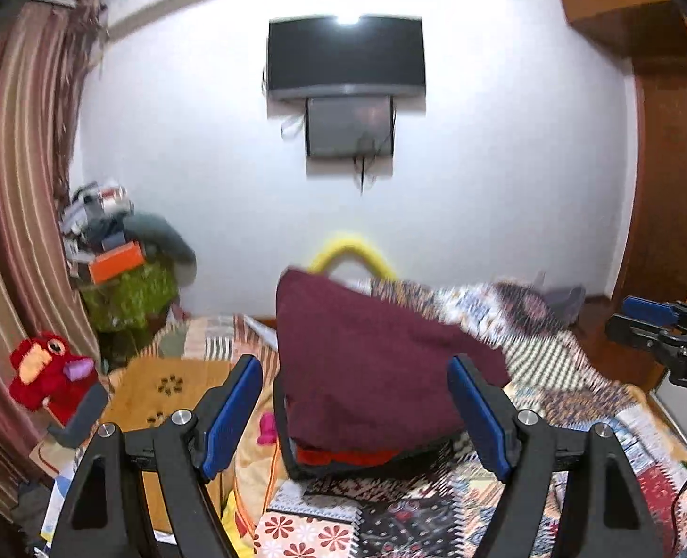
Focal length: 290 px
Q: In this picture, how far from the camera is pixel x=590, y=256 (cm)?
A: 149.8cm.
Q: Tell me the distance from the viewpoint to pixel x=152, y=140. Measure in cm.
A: 118.2cm.
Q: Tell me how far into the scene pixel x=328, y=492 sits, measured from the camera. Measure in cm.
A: 32.3cm.
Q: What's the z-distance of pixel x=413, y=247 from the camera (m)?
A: 1.471m.
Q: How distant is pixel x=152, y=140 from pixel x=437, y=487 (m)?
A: 1.785m.
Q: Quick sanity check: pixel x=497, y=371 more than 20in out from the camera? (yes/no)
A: No.
